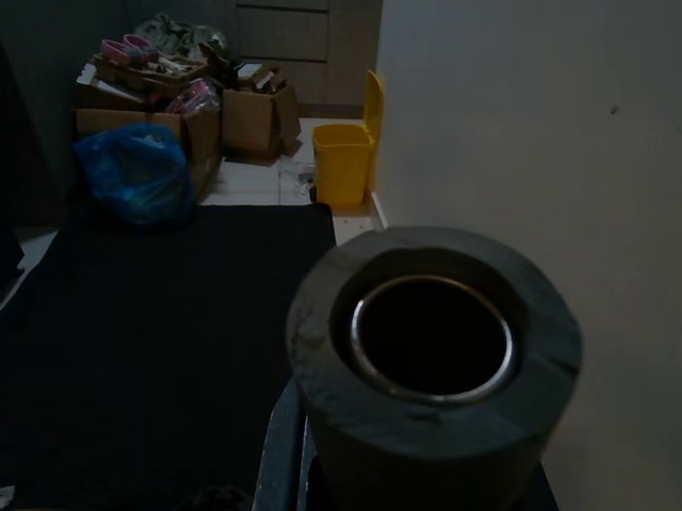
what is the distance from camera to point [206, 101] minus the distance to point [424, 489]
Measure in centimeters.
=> ~145.1 cm.
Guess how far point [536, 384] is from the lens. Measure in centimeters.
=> ~7.6 cm.
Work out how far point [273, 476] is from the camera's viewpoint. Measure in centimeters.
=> ~7.8 cm.
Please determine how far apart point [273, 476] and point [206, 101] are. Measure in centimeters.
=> ~162.5 cm.
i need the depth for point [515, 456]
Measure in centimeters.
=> ~7.3 cm.
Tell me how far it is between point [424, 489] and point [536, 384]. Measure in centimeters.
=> ~2.6 cm.
